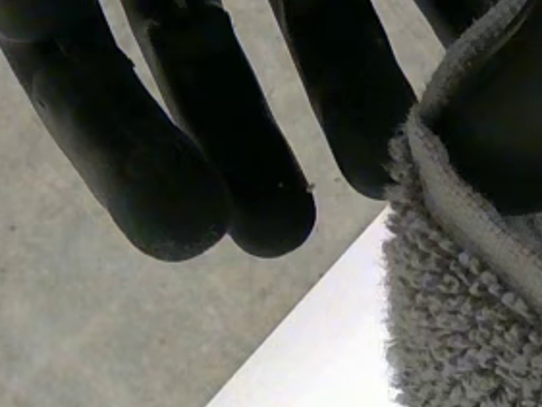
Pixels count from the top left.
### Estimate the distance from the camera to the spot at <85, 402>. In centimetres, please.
66.0

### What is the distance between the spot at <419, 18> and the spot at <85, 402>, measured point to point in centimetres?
44.2

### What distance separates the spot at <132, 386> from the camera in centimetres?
66.5

